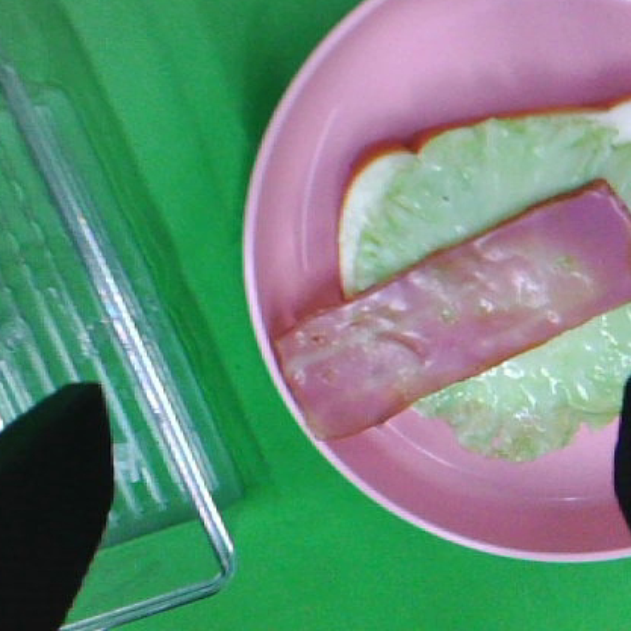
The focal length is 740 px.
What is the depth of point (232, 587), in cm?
30.7
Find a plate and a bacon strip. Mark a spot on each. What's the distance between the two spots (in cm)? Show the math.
Plate: pixel (554, 14), depth ~ 24.6 cm
Bacon strip: pixel (491, 297), depth ~ 24.5 cm
Offset in the image plane ~ 9.5 cm
Depth offset = 24.6 - 24.5 = 0.1 cm
Straight-line distance = sqrt(offset in the image plane**2 + depth offset**2) = sqrt(9.5**2 + 0.1**2) = 9.5 cm
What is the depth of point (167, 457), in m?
0.30
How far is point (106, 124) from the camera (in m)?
0.28
